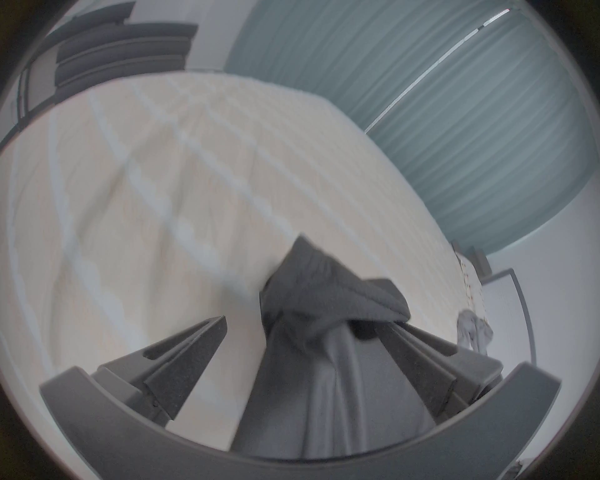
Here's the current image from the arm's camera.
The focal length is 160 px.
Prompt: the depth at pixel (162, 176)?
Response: 0.115 m

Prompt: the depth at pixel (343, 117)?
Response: 0.741 m

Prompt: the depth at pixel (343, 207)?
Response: 0.249 m

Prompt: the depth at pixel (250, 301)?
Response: 0.117 m

